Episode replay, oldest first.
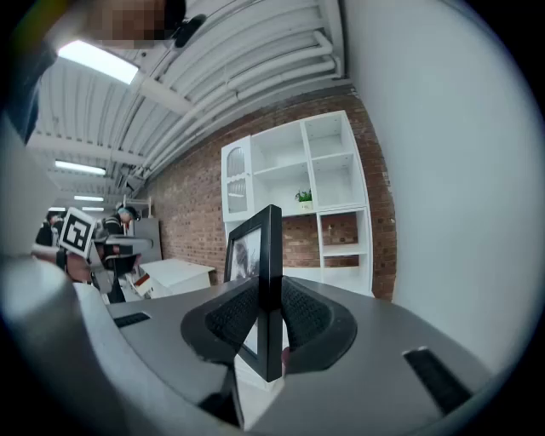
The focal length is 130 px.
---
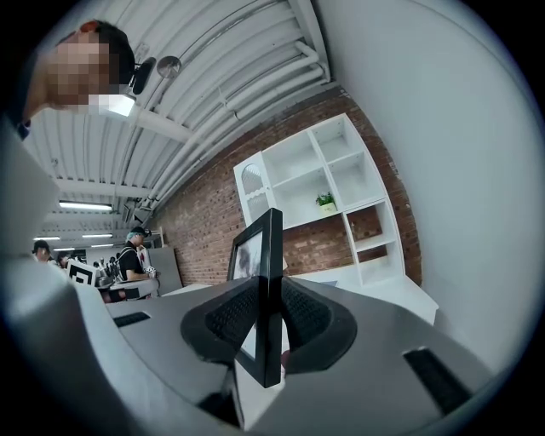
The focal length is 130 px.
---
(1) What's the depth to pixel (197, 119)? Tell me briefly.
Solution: That's 129.4 centimeters.
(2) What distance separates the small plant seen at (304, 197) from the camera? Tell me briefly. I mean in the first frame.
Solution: 89.8 centimeters.
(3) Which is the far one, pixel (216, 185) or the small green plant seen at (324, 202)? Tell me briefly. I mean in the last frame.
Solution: That's pixel (216, 185).
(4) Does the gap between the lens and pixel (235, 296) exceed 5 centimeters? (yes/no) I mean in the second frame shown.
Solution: yes
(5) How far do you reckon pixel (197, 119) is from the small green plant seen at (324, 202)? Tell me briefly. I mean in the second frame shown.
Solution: The distance is about 180.9 centimeters.
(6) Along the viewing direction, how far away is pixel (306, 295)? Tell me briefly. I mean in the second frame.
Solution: It's roughly 7.7 centimeters from the lens.
